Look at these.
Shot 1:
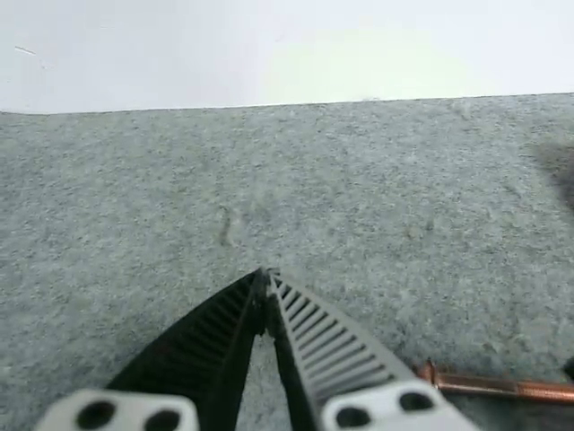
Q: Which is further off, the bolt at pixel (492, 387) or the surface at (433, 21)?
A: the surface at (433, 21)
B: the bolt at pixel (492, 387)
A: A: the surface at (433, 21)
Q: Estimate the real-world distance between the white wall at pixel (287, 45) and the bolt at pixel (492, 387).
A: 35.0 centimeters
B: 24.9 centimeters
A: A: 35.0 centimeters
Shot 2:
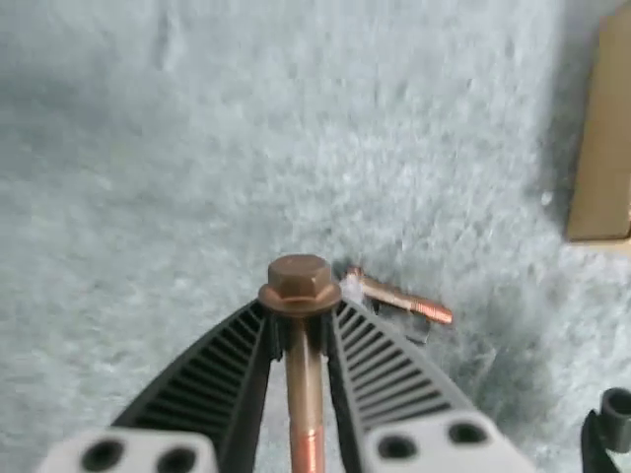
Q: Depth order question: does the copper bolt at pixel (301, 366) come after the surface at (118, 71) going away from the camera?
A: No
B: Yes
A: A: No
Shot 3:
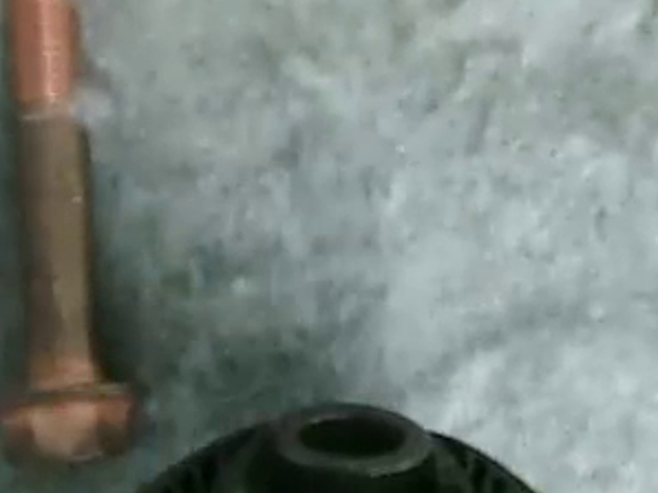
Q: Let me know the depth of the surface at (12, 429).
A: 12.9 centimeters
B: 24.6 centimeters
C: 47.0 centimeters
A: A: 12.9 centimeters
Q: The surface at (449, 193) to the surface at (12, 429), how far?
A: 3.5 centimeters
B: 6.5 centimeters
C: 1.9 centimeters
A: B: 6.5 centimeters
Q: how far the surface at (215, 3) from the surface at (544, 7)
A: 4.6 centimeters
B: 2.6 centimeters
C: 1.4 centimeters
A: A: 4.6 centimeters
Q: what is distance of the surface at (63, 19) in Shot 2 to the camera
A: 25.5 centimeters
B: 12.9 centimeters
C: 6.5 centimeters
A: A: 25.5 centimeters
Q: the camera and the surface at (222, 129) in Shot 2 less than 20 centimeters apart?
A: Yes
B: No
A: B: No
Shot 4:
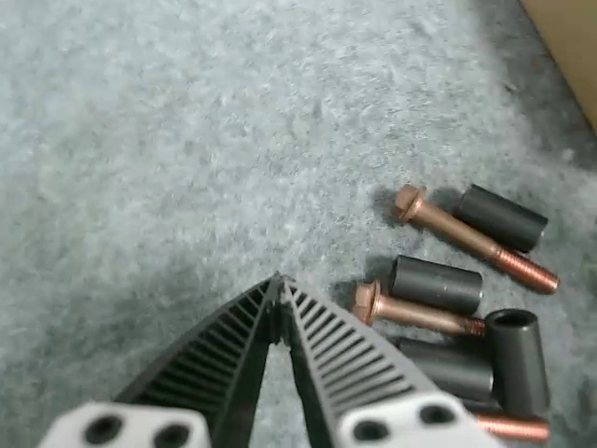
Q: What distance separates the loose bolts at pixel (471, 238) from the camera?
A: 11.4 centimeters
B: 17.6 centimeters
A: B: 17.6 centimeters
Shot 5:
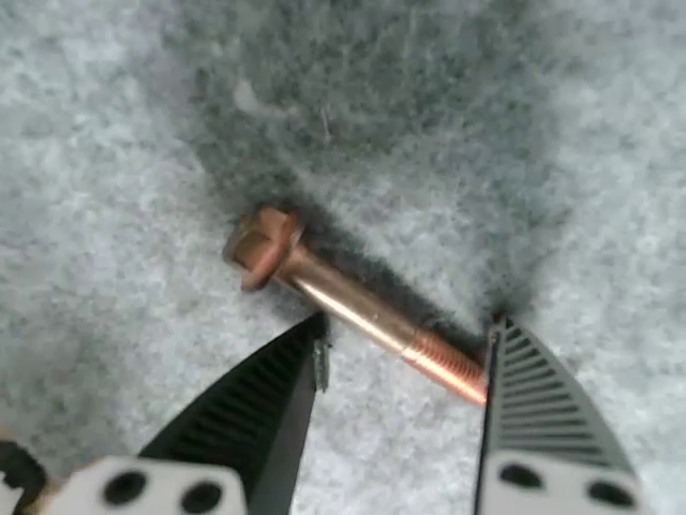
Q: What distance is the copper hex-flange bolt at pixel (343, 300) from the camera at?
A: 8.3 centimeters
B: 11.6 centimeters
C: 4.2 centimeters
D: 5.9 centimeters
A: B: 11.6 centimeters
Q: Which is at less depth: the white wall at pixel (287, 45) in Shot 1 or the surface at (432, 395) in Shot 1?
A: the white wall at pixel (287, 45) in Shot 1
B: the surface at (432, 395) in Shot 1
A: B: the surface at (432, 395) in Shot 1
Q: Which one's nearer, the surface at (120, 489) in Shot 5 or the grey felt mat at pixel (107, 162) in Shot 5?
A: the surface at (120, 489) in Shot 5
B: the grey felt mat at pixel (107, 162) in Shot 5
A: A: the surface at (120, 489) in Shot 5
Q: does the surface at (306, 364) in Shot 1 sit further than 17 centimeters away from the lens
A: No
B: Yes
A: A: No
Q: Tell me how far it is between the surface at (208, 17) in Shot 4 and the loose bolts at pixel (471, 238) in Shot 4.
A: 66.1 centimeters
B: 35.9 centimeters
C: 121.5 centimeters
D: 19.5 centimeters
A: D: 19.5 centimeters
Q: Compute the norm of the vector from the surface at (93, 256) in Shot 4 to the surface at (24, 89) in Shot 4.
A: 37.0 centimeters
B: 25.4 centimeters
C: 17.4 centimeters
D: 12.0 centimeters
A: D: 12.0 centimeters
